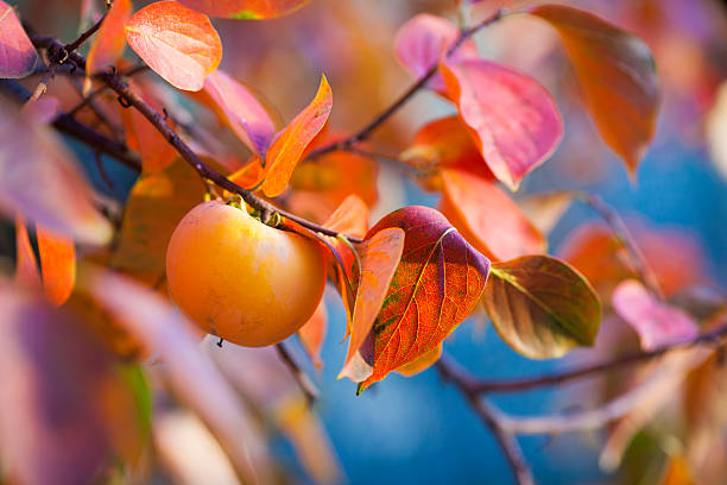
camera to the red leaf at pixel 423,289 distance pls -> 0.388 m.
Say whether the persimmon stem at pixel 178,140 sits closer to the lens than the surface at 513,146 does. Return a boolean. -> True
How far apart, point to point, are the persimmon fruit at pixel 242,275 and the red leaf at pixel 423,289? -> 0.075 m.
